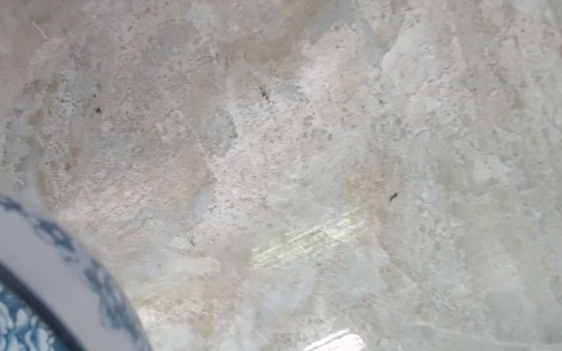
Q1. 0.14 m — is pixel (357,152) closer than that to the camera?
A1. No

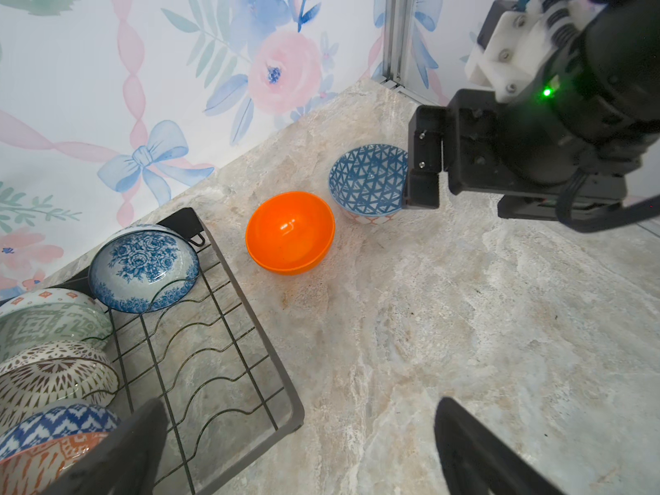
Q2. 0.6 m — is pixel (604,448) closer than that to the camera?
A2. Yes

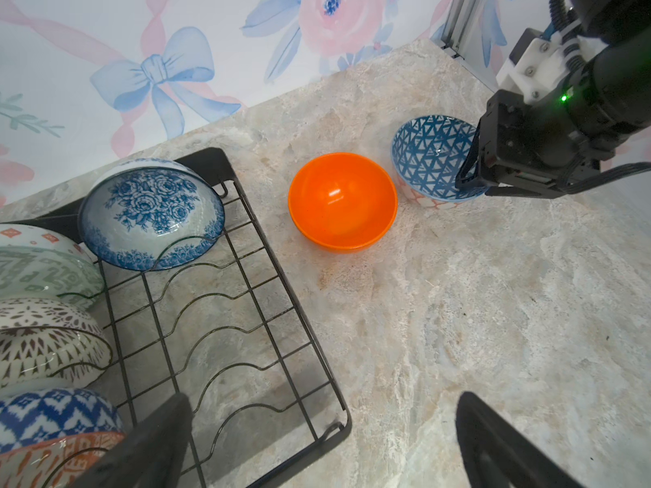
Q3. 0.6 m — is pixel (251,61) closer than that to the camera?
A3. Yes

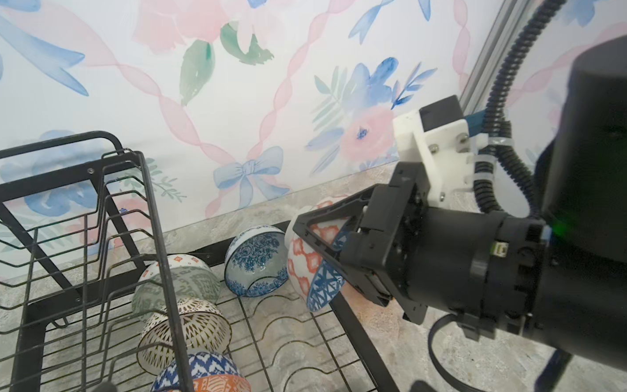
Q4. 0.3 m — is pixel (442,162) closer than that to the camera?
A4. Yes

